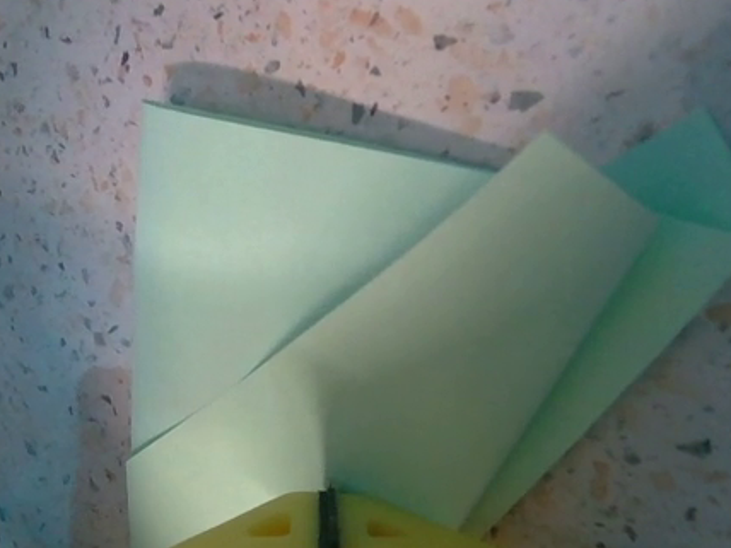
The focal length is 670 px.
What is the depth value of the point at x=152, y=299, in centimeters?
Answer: 10.8 centimeters
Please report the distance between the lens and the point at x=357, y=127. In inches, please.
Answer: 3.4 inches
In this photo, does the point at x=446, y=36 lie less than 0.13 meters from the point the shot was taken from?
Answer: yes
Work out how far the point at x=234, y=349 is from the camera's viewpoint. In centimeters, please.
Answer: 9.8 centimeters
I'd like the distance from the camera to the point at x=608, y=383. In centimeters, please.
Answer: 7.4 centimeters
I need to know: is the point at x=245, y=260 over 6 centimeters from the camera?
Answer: yes
